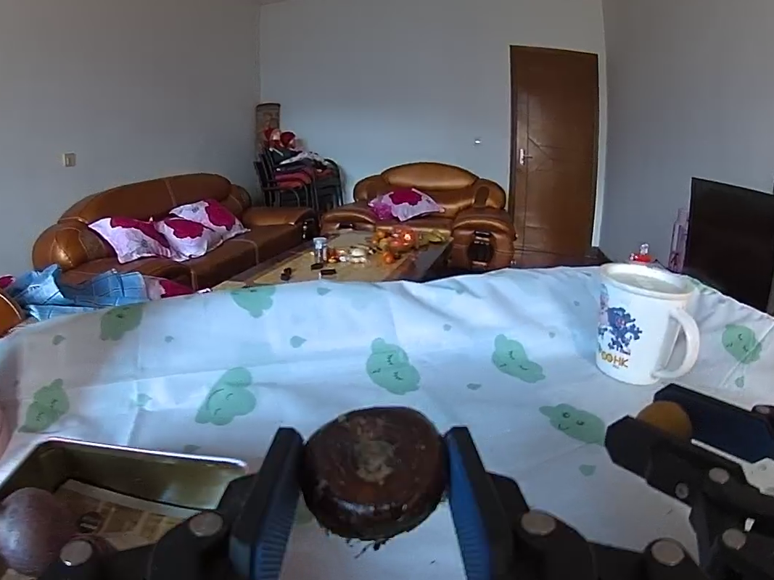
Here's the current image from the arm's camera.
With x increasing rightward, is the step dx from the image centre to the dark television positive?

yes

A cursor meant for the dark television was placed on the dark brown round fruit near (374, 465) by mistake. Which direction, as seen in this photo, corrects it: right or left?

right

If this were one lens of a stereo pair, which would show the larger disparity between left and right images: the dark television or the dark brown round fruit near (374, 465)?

the dark brown round fruit

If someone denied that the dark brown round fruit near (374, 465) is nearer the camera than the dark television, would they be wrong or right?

wrong

